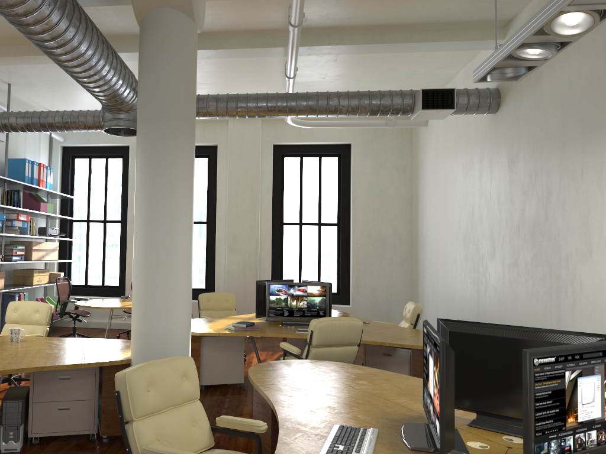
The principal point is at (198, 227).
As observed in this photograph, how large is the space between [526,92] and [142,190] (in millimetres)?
4413

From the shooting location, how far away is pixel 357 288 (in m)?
10.5

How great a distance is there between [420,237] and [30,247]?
7189mm

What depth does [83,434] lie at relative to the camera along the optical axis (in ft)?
15.4

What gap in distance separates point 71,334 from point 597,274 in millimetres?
7574

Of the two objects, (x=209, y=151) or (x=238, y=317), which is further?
(x=209, y=151)

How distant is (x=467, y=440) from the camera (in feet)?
8.64

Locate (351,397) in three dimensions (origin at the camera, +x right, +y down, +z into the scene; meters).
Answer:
(0.99, 1.10, 3.38)

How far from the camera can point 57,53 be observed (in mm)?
4495

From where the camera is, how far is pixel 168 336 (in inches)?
170

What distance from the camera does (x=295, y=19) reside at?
526 centimetres

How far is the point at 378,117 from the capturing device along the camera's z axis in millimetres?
10502

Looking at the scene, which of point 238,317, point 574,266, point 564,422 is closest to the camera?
point 564,422

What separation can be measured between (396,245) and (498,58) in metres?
7.57

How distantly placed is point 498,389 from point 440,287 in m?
6.24

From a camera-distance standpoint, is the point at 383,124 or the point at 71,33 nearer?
the point at 71,33

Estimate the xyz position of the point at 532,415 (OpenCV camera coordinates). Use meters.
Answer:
(1.32, 0.75, 2.07)

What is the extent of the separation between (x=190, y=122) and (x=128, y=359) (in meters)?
2.08

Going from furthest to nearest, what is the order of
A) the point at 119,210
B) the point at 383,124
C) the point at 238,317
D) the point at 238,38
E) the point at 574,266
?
1. the point at 119,210
2. the point at 383,124
3. the point at 238,317
4. the point at 238,38
5. the point at 574,266

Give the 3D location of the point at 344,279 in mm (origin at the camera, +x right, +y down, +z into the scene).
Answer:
(2980, 1069, 10714)

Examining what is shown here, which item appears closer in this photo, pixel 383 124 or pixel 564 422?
pixel 564 422

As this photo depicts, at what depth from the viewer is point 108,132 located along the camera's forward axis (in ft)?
21.8

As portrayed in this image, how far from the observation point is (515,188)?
19.5 feet
